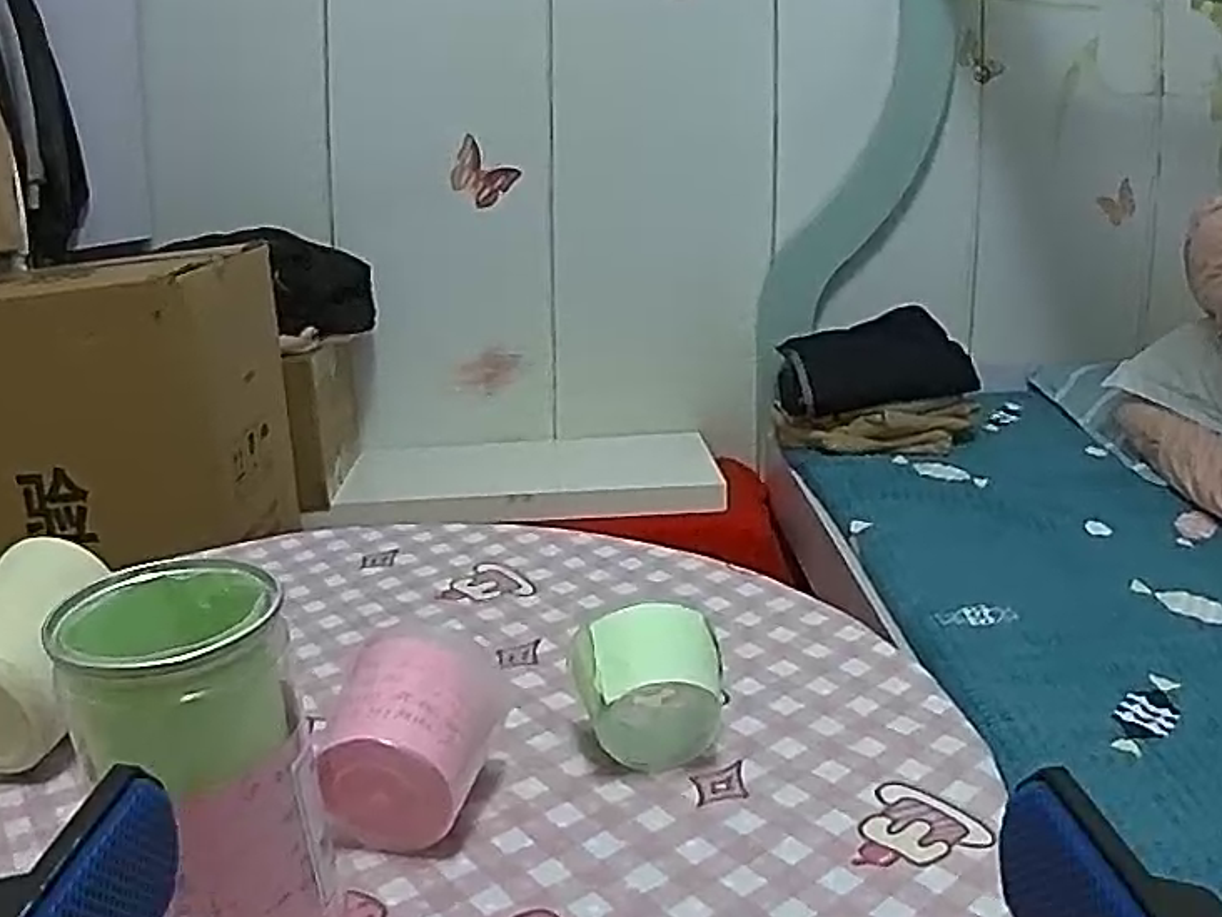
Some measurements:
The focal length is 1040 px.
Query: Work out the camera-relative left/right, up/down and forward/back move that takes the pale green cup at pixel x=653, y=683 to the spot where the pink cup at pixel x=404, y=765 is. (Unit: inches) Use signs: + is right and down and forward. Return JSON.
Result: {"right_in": -3.5, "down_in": 0.9, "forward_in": -1.5}
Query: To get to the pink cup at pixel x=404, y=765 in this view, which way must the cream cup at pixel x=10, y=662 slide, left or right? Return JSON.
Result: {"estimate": "right"}
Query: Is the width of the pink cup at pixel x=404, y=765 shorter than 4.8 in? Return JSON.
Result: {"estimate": true}
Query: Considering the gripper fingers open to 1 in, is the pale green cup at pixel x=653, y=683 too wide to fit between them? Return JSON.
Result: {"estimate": true}
